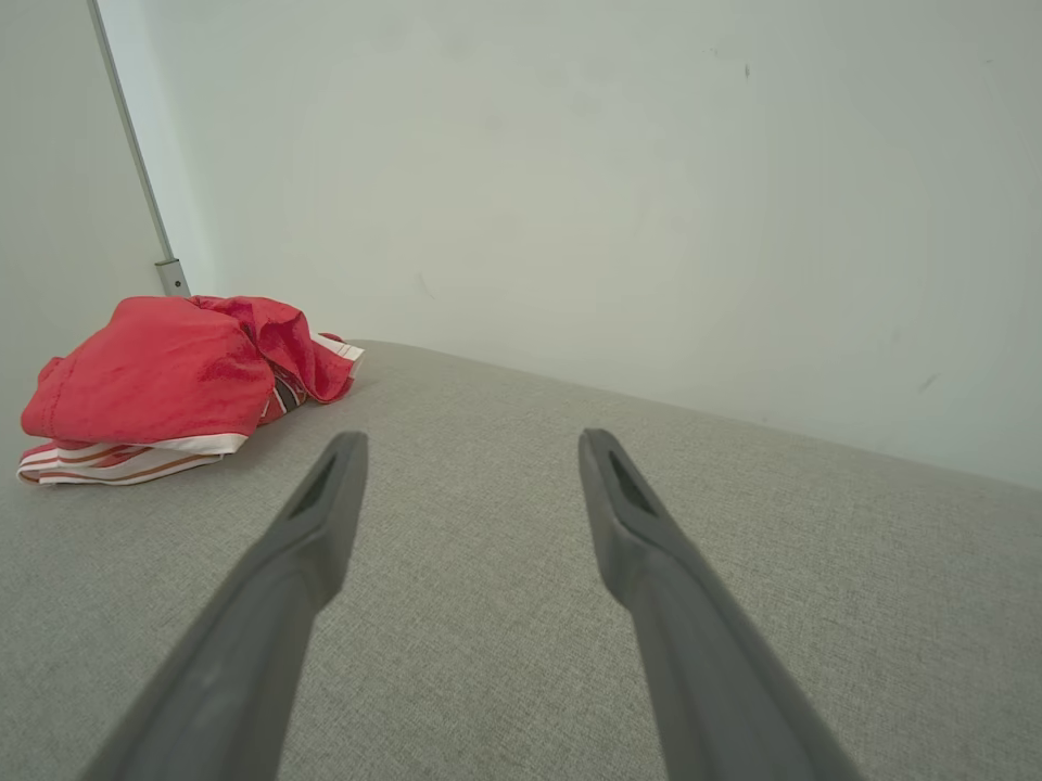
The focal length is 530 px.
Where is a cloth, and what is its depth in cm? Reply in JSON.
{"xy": [200, 365], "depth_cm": 33.5}
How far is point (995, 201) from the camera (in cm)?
35.3
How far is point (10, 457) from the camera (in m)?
0.810
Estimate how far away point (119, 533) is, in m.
0.309
